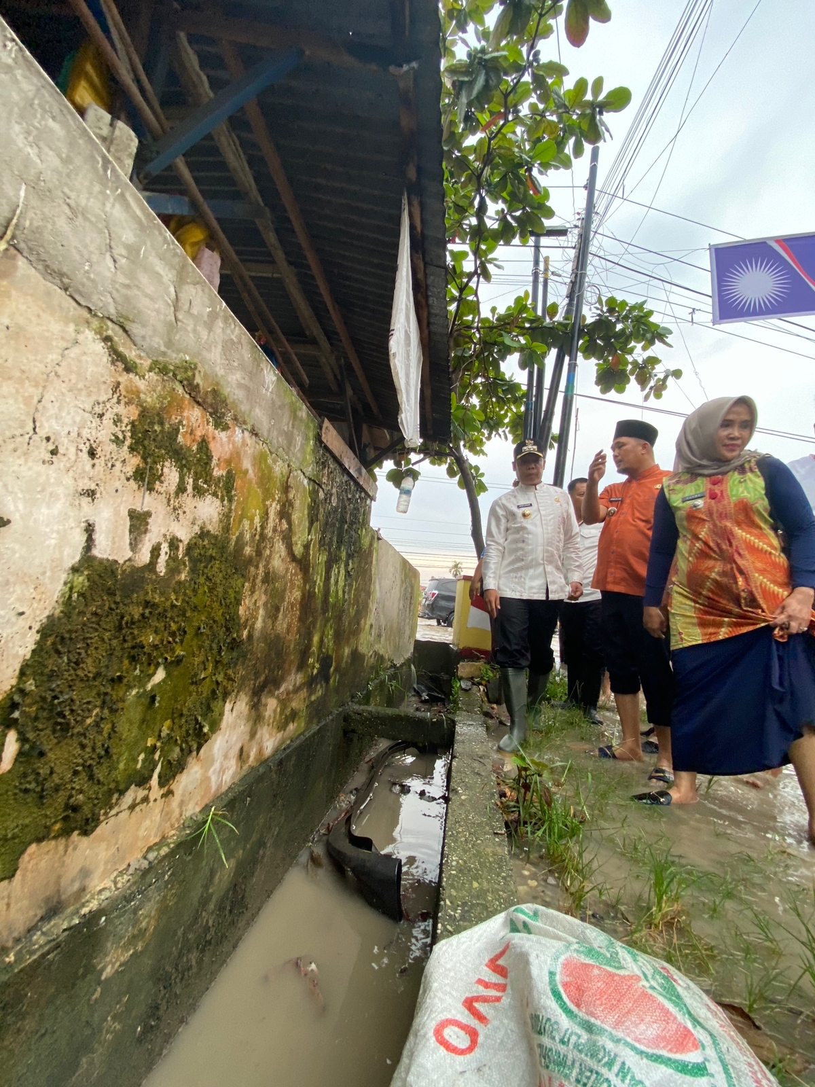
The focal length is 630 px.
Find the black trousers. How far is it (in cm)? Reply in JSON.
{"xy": [636, 655], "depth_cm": 254.0}
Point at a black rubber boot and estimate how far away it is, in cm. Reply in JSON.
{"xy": [514, 708], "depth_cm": 265.2}
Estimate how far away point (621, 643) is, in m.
2.60
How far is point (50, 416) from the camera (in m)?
1.05
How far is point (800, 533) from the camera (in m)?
1.92
